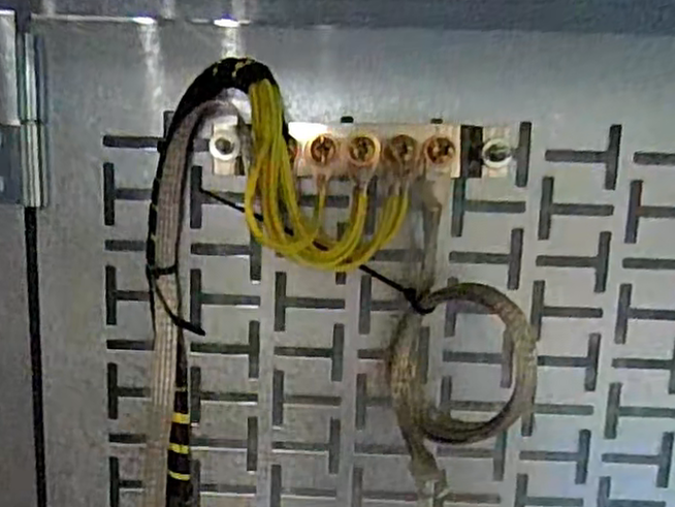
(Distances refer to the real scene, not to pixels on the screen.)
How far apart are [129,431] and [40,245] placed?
104mm

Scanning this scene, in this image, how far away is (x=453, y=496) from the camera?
375 millimetres

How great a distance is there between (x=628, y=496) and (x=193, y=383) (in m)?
0.228

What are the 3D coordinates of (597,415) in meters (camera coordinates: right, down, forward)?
(0.130, 0.082, 0.373)

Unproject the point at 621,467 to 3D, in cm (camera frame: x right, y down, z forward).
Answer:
(14.4, 10.9, 37.6)

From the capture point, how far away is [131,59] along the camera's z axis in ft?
1.126

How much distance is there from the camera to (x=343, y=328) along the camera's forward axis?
1.192 ft

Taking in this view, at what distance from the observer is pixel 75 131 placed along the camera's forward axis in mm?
345

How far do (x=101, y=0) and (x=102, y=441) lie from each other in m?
0.237

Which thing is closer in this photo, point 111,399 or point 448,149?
point 448,149

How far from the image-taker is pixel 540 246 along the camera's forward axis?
1.187ft

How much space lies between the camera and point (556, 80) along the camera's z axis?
1.156 ft

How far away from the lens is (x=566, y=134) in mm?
356

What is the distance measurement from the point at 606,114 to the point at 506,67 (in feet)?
0.170

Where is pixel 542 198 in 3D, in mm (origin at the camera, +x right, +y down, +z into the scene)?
(98, -26, 359)

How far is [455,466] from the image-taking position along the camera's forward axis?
37.4 centimetres

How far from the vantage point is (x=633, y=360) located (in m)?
0.368

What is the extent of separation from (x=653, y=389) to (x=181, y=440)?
0.779ft

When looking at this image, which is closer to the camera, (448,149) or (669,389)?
(448,149)

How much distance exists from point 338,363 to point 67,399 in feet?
0.459

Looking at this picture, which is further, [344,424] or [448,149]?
[344,424]
